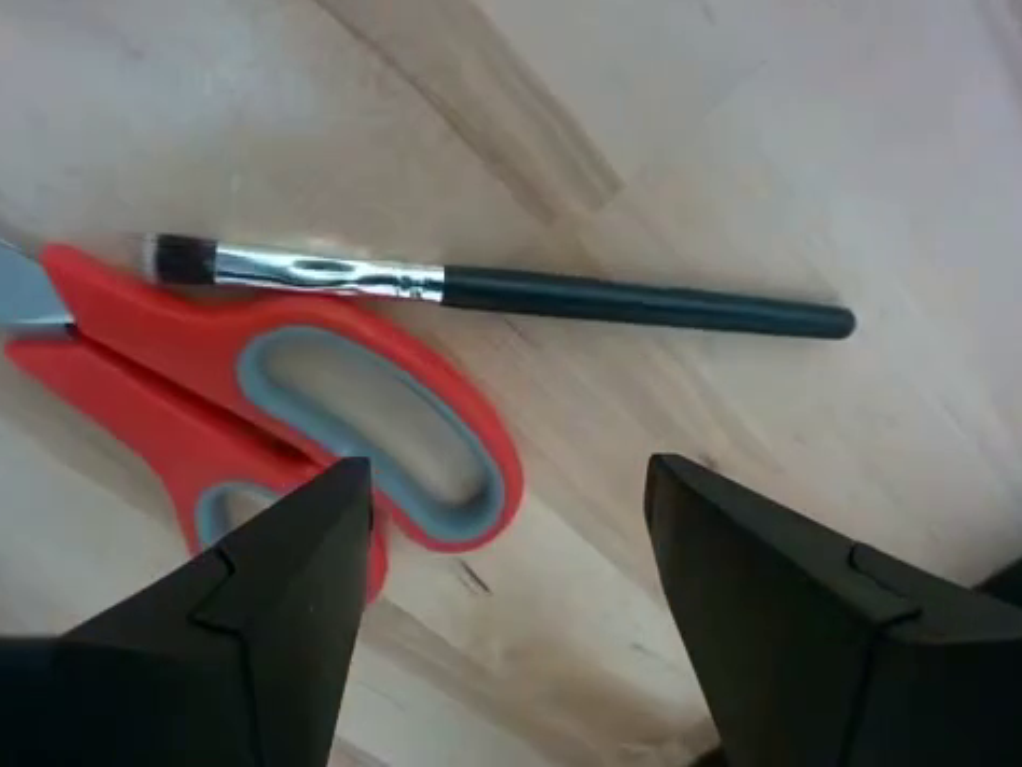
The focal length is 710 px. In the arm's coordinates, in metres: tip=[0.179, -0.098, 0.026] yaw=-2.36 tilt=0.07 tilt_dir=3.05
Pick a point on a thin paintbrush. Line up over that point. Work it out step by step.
Thin paintbrush: pixel (505, 283)
Spot straight below the gripper: (501, 390)
Gap right in the image ≈ -0.001 m
Gap up in the image ≈ 0.025 m
Image right, in the arm's axes = (cos(yaw), sin(yaw)) = (cos(-2.36), sin(-2.36)) = (-0.710, -0.704)
Image up, in the arm's axes = (-sin(yaw), cos(yaw)) = (0.704, -0.710)
Move = gap right × image right + gap up × image up = -0.001 × (-0.710, -0.704) + 0.025 × (0.704, -0.710) = (0.018, -0.017) m
Goal = tip + move = (0.179, -0.098) + (0.018, -0.017) = (0.197, -0.115) m
Distance to move = √(0.018² + (-0.017)²) = 0.025 m
Already lined up (within 0.02 m)? 0.025 ≥ 0.02, so no
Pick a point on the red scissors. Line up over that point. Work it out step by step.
Red scissors: pixel (257, 412)
Spot straight below the gripper: (501, 390)
Gap right in the image ≈ -0.048 m
Gap up in the image ≈ 0.000 m
Image right, in the arm's axes = (cos(yaw), sin(yaw)) = (cos(-2.36), sin(-2.36)) = (-0.710, -0.704)
Image up, in the arm's axes = (-sin(yaw), cos(yaw)) = (0.704, -0.710)
Move = gap right × image right + gap up × image up = -0.048 × (-0.710, -0.704) + 0.000 × (0.704, -0.710) = (0.034, 0.034) m
Goal = tip + move = (0.179, -0.098) + (0.034, 0.034) = (0.213, -0.064) m
Distance to move = √(0.034² + 0.034²) = 0.048 m
Already lined up (within 0.02 m)? 0.048 ≥ 0.02, so no
